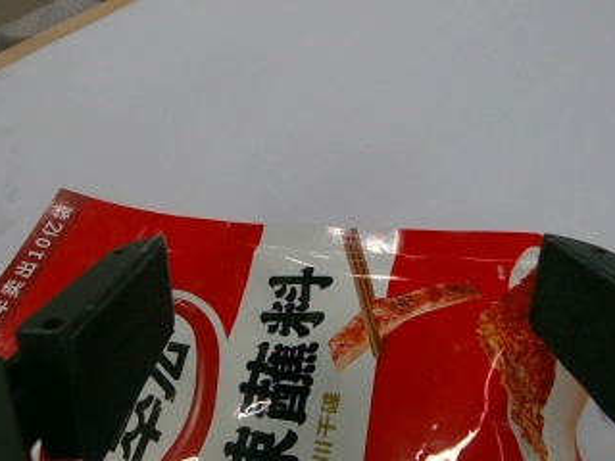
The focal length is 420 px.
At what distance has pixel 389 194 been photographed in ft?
0.615

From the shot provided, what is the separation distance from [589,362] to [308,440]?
0.080 meters

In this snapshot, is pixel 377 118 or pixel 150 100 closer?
pixel 377 118

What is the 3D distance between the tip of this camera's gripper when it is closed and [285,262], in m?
0.057

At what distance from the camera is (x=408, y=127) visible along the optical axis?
210 millimetres

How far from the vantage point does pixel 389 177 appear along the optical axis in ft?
0.634

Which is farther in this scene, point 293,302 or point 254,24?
point 254,24

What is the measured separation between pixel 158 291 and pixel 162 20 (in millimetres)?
308

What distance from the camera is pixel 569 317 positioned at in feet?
0.278

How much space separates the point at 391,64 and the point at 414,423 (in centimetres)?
19.7

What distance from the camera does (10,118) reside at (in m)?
0.284

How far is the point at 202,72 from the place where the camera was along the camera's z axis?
27.3 cm

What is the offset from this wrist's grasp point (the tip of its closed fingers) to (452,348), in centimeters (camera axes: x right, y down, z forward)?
(3.4, 2.8, 1.2)

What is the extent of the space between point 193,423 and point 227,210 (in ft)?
0.313

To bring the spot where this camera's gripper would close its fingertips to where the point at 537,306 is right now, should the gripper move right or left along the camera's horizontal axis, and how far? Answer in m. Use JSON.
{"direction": "right", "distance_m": 0.043}

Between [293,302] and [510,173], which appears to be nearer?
[293,302]

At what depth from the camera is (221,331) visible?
0.518 ft

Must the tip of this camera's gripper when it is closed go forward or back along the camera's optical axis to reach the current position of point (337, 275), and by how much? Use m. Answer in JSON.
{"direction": "forward", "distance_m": 0.041}

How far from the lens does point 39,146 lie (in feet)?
0.846

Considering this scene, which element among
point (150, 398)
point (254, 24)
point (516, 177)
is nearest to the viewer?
point (150, 398)

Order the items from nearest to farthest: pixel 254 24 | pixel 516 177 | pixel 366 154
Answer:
pixel 516 177 → pixel 366 154 → pixel 254 24

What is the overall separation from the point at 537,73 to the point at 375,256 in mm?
142

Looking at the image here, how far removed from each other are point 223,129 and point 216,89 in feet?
0.131

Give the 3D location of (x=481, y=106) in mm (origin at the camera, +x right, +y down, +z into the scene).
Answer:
(87, -62, 209)

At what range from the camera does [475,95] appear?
8.44 inches

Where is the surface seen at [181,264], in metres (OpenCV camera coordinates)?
(-0.054, 0.014, 0.179)

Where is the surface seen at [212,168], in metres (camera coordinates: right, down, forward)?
(-0.050, -0.033, 0.218)
